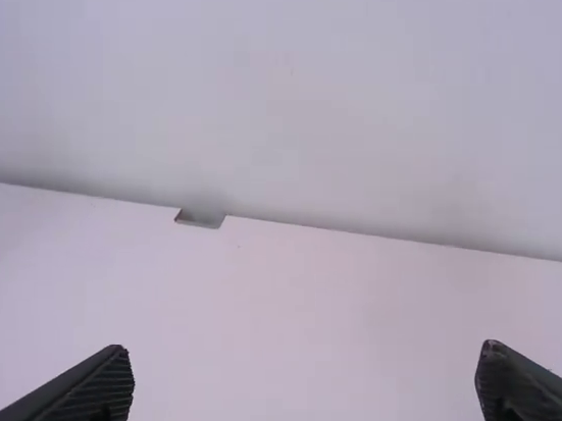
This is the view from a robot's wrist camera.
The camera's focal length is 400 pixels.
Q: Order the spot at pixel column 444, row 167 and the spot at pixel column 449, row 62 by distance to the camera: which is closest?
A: The spot at pixel column 449, row 62 is nearer the lens.
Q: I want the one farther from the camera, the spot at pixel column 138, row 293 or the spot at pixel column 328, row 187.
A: The spot at pixel column 328, row 187 lies farther out.
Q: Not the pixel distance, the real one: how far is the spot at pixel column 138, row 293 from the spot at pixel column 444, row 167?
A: Just about 38.0 cm.
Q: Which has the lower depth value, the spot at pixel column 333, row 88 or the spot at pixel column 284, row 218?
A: The spot at pixel column 333, row 88 is nearer.
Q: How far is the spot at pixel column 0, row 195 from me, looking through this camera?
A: It's roughly 59.4 cm from the lens.
